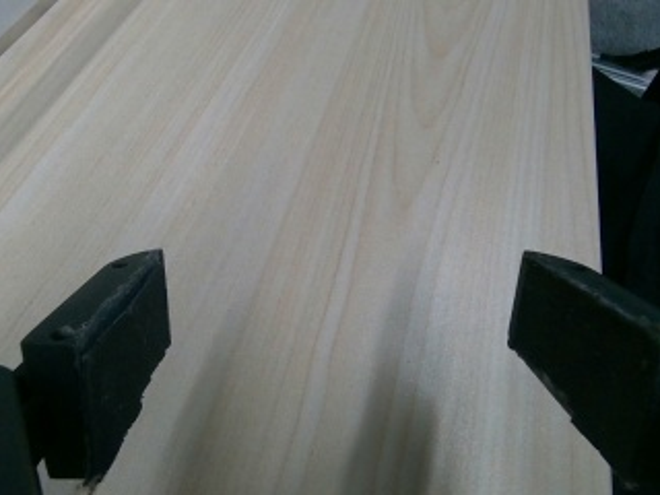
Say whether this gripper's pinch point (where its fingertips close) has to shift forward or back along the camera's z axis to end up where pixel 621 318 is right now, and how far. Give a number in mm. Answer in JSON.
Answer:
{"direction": "back", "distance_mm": 42}

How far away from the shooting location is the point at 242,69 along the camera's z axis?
6.90 inches

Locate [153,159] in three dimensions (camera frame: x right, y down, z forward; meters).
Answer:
(-0.060, -0.030, 0.149)

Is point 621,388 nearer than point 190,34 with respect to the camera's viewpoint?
Yes

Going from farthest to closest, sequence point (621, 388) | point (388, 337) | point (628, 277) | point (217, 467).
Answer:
point (628, 277) → point (388, 337) → point (217, 467) → point (621, 388)

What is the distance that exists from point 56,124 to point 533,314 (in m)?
0.16

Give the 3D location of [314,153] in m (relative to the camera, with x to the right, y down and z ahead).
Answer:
(-0.006, -0.034, 0.160)

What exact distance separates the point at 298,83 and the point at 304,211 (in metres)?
0.06

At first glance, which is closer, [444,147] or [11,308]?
[11,308]

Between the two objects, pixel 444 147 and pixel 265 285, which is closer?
pixel 265 285

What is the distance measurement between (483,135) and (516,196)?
0.097 feet

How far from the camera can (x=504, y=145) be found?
17.6cm

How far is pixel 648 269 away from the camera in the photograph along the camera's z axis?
0.24m

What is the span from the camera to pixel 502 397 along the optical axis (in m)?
0.13

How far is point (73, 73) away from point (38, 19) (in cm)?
3.5

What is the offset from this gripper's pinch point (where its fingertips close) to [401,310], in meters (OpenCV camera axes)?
(0.019, 0.011, 0.023)

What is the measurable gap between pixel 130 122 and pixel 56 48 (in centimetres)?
4.9

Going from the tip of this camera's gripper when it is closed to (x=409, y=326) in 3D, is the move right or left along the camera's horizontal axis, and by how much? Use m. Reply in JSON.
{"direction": "right", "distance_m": 0.021}

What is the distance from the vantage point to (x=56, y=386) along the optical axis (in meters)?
0.06

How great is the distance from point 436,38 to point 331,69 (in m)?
0.06

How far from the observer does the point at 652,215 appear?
0.853 feet

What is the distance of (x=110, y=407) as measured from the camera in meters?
0.07

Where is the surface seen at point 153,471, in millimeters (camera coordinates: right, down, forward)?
(-43, 55, 106)

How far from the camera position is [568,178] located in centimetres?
17.3

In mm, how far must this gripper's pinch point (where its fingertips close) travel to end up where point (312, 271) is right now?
26

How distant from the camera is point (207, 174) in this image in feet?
0.49

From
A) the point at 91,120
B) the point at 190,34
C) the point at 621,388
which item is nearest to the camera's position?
the point at 621,388
